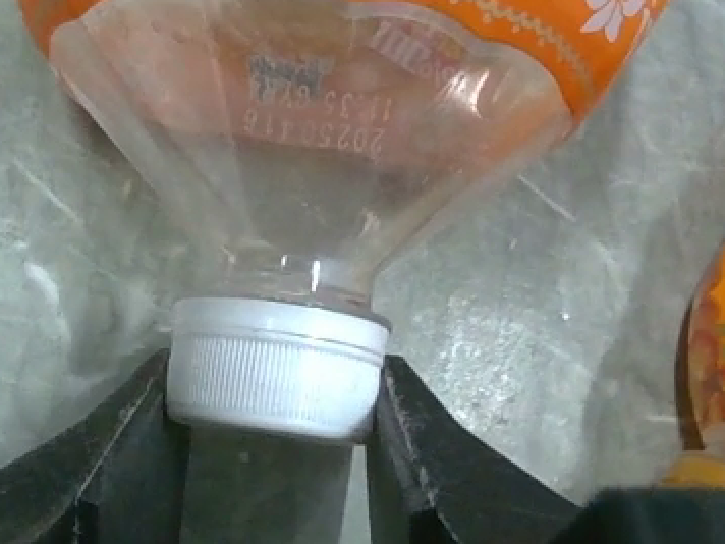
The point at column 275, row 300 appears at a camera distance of 0.119 m.
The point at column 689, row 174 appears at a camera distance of 0.195 m.
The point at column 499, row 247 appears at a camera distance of 0.177 m.
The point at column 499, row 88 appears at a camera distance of 0.117 m.
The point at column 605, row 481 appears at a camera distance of 0.172 m.
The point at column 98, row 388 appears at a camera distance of 0.149 m.
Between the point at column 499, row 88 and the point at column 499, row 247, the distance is 0.063 m.
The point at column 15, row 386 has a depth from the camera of 0.145 m.
